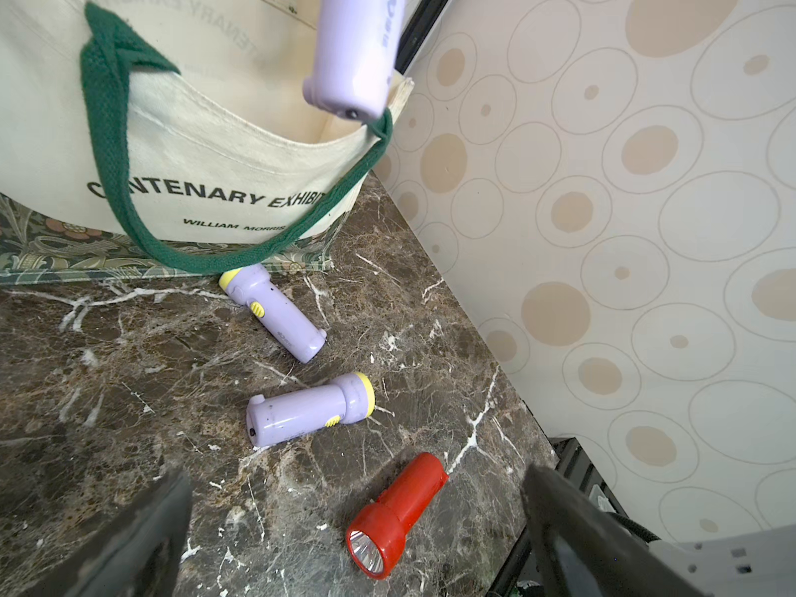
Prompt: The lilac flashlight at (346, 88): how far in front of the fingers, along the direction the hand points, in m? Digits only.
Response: 0.125

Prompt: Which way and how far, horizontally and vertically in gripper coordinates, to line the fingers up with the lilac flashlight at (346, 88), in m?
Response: left: 0.005; up: 0.100

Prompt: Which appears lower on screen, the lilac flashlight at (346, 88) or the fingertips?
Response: The fingertips

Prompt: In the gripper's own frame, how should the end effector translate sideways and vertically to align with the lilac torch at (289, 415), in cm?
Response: left: 5.7; down: 12.6

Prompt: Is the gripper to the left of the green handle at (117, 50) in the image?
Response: No

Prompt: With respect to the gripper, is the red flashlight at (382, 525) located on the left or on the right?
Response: right

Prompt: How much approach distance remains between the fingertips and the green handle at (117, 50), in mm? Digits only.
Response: 101

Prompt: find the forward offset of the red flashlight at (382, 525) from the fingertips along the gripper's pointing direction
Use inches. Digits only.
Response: 4.1

